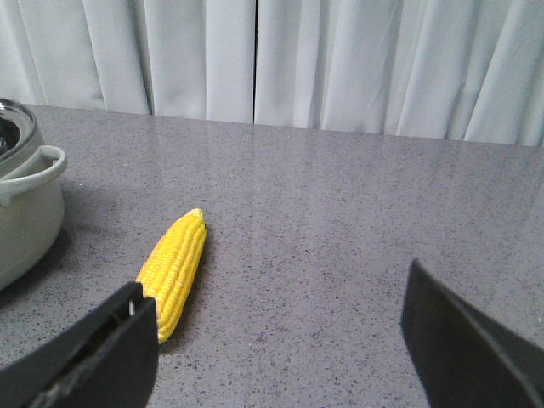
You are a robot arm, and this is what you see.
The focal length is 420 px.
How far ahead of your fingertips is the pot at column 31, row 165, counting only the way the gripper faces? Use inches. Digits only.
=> 10
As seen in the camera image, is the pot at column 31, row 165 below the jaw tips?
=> no
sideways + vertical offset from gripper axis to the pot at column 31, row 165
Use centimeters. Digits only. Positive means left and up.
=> [22, -4]
